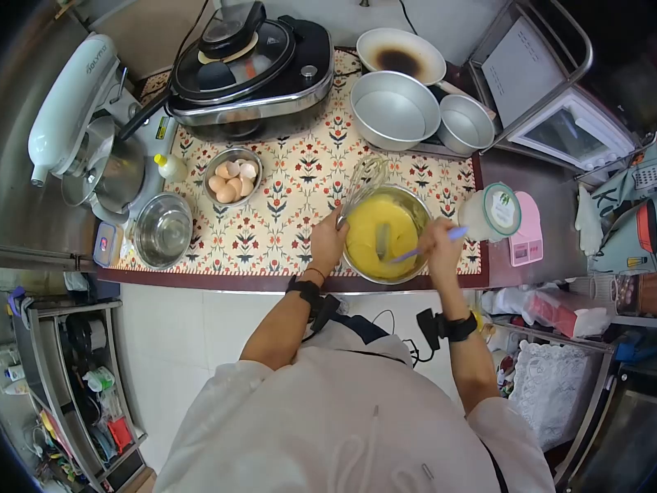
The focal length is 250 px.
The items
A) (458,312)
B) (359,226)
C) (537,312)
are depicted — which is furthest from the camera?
(537,312)

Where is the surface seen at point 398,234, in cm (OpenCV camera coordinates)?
(16.4, -2.9, 57.6)

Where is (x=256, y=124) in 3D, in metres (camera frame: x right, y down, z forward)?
(-0.186, -0.309, 0.569)

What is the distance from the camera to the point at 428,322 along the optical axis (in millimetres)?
374

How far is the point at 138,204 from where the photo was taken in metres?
0.55

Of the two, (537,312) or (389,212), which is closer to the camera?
(389,212)

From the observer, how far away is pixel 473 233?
593mm

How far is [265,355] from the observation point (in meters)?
0.31

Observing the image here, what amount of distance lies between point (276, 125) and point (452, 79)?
1.987 ft

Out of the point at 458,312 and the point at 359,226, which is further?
the point at 359,226

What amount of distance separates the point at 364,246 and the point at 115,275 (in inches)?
28.23

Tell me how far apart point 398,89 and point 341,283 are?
0.52m

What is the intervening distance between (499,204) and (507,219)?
4.1cm

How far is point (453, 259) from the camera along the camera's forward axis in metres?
0.32

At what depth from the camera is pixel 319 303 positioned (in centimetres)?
43.0

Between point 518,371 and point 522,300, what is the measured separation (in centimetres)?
37.7

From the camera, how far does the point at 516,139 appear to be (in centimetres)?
52.3

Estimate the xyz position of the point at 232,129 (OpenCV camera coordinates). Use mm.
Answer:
(-251, -300, 568)

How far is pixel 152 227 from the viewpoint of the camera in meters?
0.54

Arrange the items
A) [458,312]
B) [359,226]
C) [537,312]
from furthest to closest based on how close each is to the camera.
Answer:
[537,312] > [359,226] > [458,312]

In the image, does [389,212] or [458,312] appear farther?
[389,212]

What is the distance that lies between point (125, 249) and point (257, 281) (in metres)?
0.42

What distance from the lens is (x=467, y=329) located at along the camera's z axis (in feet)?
1.05
